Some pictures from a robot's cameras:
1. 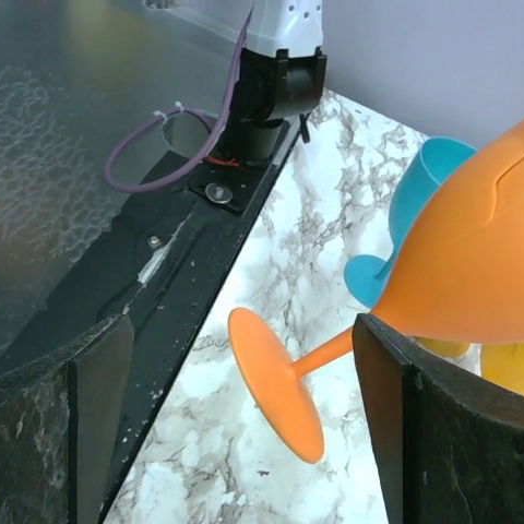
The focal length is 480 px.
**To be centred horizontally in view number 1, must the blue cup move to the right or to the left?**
left

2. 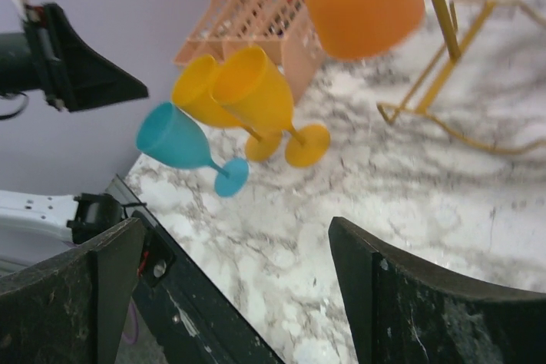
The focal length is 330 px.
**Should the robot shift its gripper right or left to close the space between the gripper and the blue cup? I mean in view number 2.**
left

